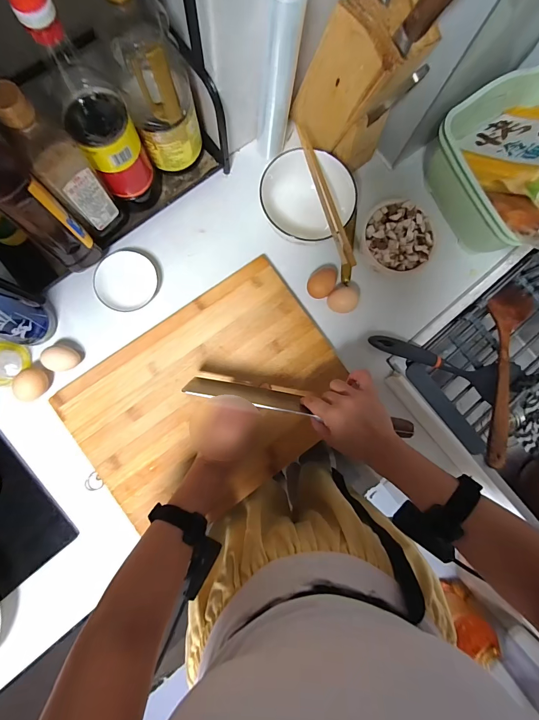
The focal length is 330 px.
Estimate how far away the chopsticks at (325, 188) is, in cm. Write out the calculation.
Edges: (303, 129), (350, 267)
Real size ≈ 22.6 cm
Size in the image = sqrt((350 - 303)^2 + (267 - 129)^2) = 146 px
Depth = focal length * real size / size in the image = 330 * 22.6 / 146 = 51.1 cm
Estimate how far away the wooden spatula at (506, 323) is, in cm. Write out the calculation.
Edges: (505, 287), (503, 466)
Real size ≈ 33.6 cm
Size in the image = sqrt((505 - 503)^2 + (466 - 287)^2) = 179 px
Depth = focal length * real size / size in the image = 330 * 33.6 / 179 = 61.9 cm
